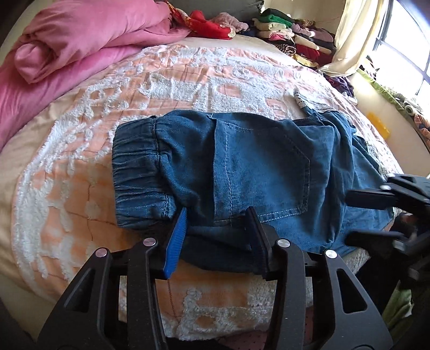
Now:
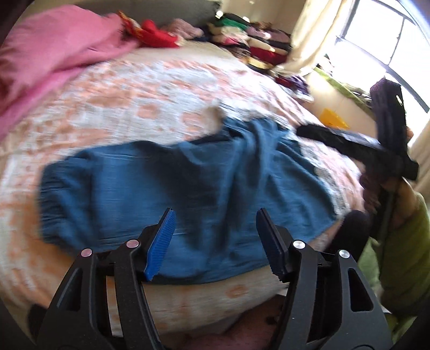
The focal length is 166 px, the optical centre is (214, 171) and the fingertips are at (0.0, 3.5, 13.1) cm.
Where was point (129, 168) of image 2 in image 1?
[242, 139]
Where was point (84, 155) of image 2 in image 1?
[186, 115]
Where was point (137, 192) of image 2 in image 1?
[252, 166]
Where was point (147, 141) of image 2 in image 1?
[252, 114]
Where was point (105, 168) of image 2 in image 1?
[220, 135]
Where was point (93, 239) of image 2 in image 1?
[206, 221]
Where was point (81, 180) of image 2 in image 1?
[188, 145]
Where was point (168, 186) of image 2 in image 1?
[280, 163]
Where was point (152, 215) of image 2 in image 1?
[269, 194]
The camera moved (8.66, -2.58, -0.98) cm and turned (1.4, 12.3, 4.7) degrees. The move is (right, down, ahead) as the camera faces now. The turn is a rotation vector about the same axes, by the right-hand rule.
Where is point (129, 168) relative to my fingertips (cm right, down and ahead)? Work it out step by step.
Match in image 1: (242, 139)
Lens distortion: too large to triangulate
Depth ≈ 18.3 cm
Right of the camera ≈ -10.3 cm
Down from the camera ≈ -0.5 cm
From the fingertips = (right, down, depth) - fingertips = (-10.3, -0.5, 18.3) - (0.0, 3.5, 13.1) = (-10.3, -4.0, 5.2) cm
Would the fingertips close on that exact spot? no
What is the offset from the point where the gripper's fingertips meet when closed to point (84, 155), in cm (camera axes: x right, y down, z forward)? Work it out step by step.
Match in image 1: (186, 115)
Lens distortion: too large to triangulate
Depth ≈ 13.8 cm
Right of the camera ≈ -14.1 cm
Down from the camera ≈ -1.7 cm
From the fingertips = (right, down, depth) - fingertips = (-14.1, -1.7, 13.8) - (0.0, 3.5, 13.1) = (-14.1, -5.2, 0.7) cm
Would the fingertips close on that exact spot? no
